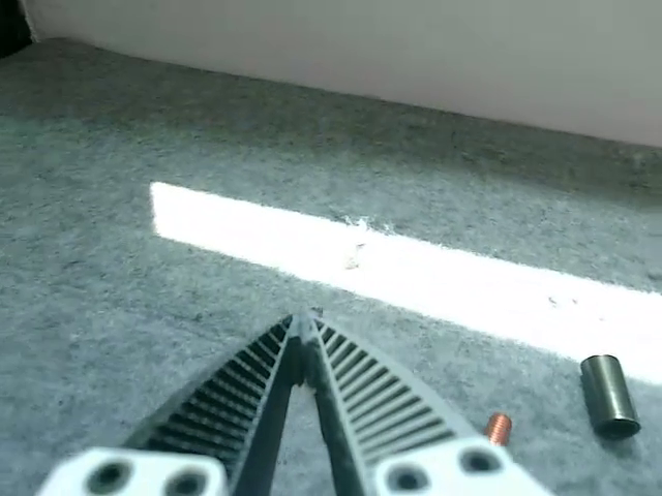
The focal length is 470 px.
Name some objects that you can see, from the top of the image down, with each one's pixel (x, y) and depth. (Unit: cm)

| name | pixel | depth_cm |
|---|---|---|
| metal cylinder | [612, 413] | 20.6 |
| copper threaded bolt | [499, 428] | 20.7 |

